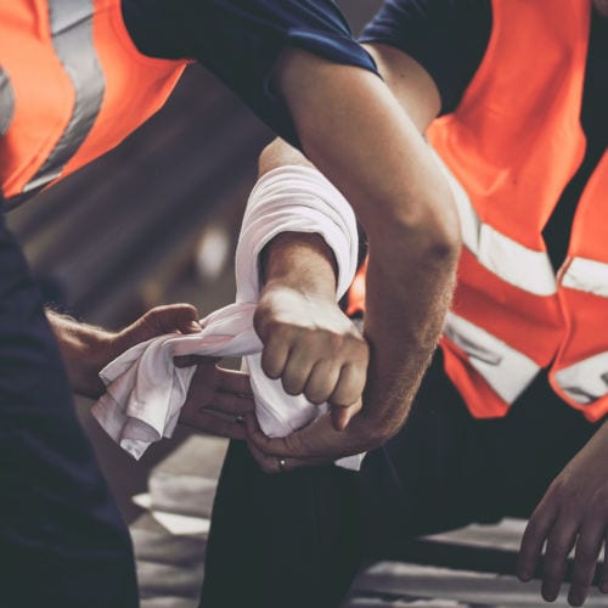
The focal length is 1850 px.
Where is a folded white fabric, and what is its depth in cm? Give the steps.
Position in the image: (231, 326)
Edges: (129, 452), (336, 190)
Apparent span = sqrt((336 - 129)^2 + (452 - 190)^2) = 334 px
Real span ≈ 31.0 cm
Distance from the camera = focal length * real span / apparent span = 1850 * 31.0 / 334 = 171.7 cm
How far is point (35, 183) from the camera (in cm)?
147.0
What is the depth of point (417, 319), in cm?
156.3
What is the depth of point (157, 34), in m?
1.451
